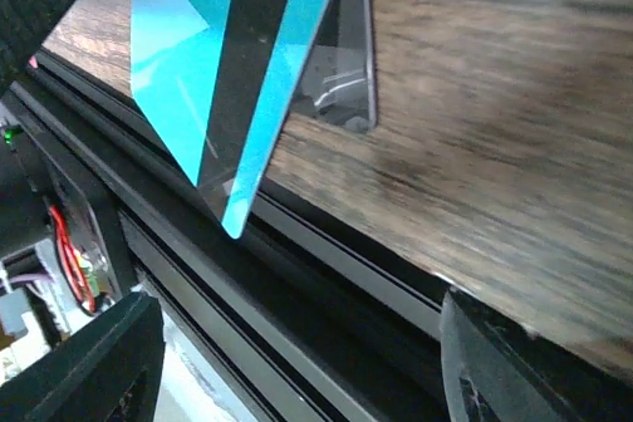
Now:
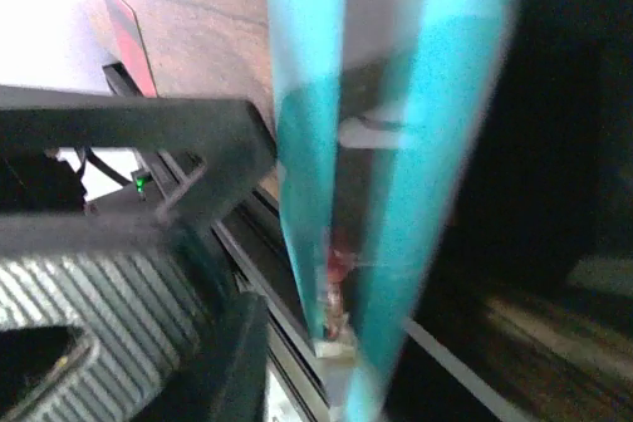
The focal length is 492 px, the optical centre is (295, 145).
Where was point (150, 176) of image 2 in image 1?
[19, 128]
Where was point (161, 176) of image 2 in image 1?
[32, 124]
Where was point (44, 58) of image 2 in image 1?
out of view
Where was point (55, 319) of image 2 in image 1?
moved
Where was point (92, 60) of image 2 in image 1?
out of view
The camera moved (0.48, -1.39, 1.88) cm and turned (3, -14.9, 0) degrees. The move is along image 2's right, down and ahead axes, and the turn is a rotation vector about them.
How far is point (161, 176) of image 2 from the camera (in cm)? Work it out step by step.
In image 1: (32, 124)
Lens distortion: small
With the camera's turn undone = (32, 124) rotated by (-3, 14.9, 0) degrees = (180, 151)
Shift in y = 151 - 176 = -25 px
Pixels from centre = 151 - 145 = 6 px
Depth = (focal length * move down - pixels from centre * move ahead) / shift = (492 * (-1.39) - 6 * 1.88) / (-25) = (-683.88 - 11.28) / (-25) = -695.16 / (-25) = 27.8 cm
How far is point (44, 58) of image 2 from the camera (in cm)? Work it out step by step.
In image 1: out of view, so can't triangulate
Depth ~ 50.4 cm
